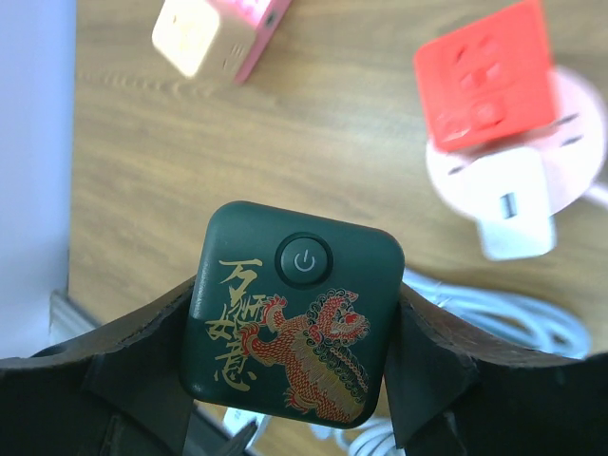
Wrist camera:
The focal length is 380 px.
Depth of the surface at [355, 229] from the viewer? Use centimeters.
Depth: 10.8 cm.
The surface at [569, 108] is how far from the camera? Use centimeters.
I'd estimate 21.6 cm.
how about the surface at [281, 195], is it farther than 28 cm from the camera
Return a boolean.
True
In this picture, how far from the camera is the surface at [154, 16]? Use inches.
I'd say 17.8 in.
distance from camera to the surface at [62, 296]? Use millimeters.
Its depth is about 704 mm.
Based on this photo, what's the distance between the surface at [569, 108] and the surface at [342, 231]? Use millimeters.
About 194 mm.
